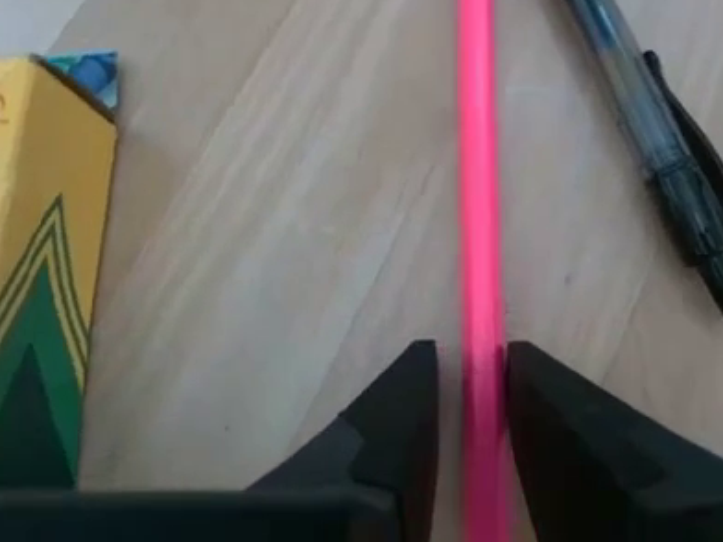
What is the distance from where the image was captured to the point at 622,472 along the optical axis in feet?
0.195

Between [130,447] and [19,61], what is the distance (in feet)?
0.210

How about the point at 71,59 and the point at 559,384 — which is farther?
the point at 71,59

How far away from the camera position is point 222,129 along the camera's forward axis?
117 millimetres

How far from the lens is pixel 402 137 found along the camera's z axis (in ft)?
0.360

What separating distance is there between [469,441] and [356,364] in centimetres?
2.3

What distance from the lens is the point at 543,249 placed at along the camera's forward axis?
0.330ft

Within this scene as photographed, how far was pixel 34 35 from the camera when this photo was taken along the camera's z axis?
12.9cm

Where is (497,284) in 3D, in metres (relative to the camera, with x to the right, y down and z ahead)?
(0.023, 0.002, 0.100)

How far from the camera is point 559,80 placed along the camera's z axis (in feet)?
0.351

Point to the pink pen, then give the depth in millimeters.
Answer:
(474,170), 104 millimeters

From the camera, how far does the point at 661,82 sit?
4.04 inches

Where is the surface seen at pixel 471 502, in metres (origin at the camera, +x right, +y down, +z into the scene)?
(0.017, 0.036, 0.093)

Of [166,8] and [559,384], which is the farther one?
[166,8]

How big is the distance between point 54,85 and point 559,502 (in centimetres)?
10.1

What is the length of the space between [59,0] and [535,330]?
11.8 centimetres

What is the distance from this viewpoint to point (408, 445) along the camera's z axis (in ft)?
0.221

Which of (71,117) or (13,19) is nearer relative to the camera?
(71,117)
